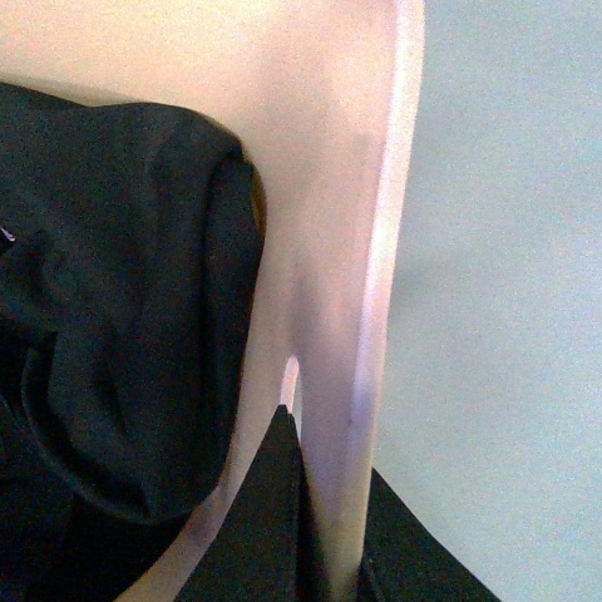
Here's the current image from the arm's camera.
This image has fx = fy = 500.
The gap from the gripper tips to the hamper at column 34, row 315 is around 155 mm.
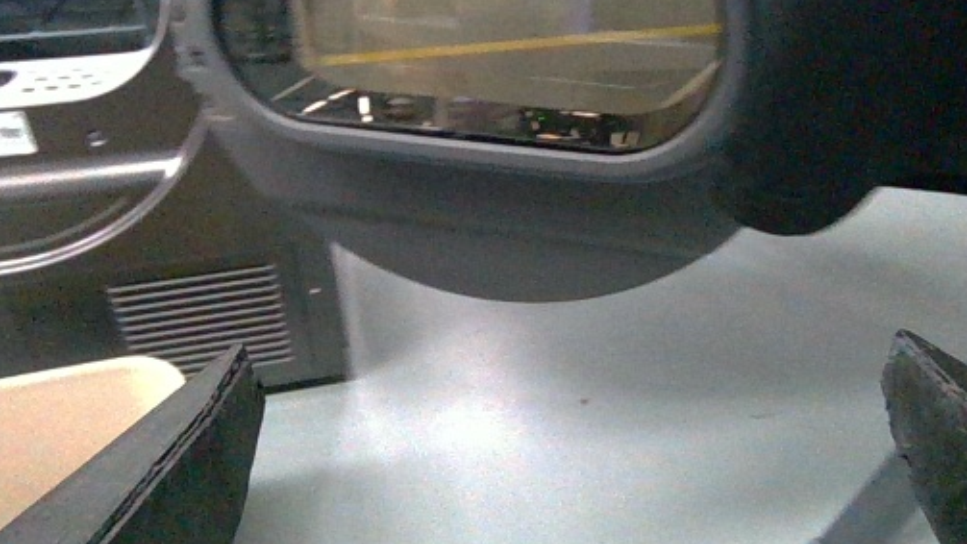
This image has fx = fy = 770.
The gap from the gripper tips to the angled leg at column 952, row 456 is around 47 mm.
